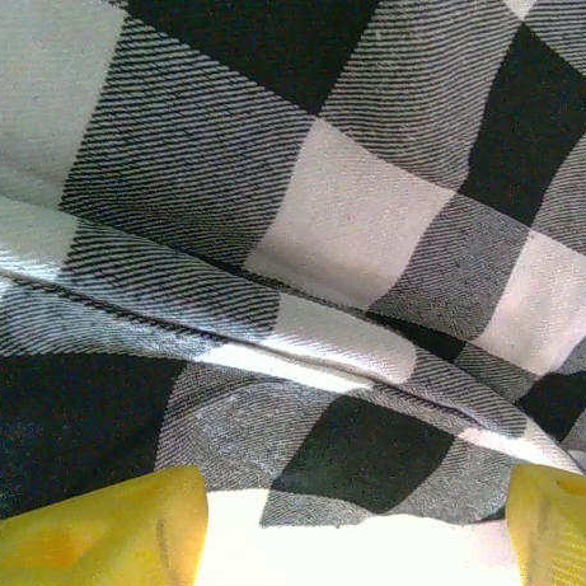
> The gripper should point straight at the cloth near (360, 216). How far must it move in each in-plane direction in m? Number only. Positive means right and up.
+0.00, +0.04
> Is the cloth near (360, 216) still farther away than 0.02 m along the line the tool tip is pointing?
Yes.
